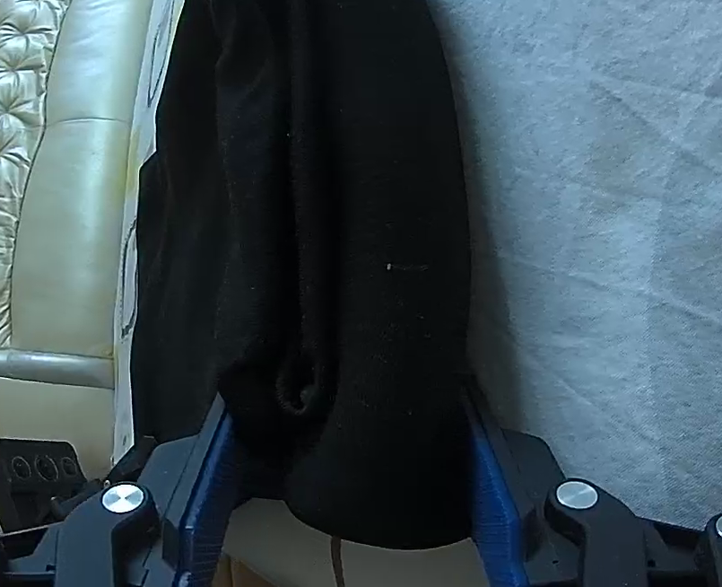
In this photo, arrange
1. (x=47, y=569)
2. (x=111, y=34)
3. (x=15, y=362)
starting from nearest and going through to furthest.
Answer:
(x=47, y=569), (x=15, y=362), (x=111, y=34)

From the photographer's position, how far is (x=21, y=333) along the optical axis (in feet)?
3.142

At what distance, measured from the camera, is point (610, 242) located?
86 mm

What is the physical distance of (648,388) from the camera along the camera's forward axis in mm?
78

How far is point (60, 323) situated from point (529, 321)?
1089mm

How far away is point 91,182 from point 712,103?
1215 mm

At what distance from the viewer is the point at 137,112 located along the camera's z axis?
3.609 ft

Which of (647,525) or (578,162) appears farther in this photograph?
(578,162)

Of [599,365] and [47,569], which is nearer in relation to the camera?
[47,569]

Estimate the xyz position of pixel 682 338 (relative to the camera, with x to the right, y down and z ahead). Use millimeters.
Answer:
(48, 8, 73)

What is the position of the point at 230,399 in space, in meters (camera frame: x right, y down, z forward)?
(-0.026, 0.022, 0.109)

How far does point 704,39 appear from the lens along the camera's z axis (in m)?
0.067

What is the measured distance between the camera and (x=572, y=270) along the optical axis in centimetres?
9.4

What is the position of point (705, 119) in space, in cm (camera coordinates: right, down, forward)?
(5.2, -2.5, 6.9)

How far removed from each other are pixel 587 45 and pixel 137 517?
111 mm

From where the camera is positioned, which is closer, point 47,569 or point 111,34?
point 47,569

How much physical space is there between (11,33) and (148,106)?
653 millimetres

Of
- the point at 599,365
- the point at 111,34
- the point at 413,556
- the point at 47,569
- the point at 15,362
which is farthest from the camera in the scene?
the point at 111,34

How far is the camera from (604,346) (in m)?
0.086

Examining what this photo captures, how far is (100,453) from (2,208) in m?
0.576

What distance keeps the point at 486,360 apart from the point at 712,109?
0.067 meters

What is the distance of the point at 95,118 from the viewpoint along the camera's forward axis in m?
1.120

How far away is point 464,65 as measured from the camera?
0.124 m
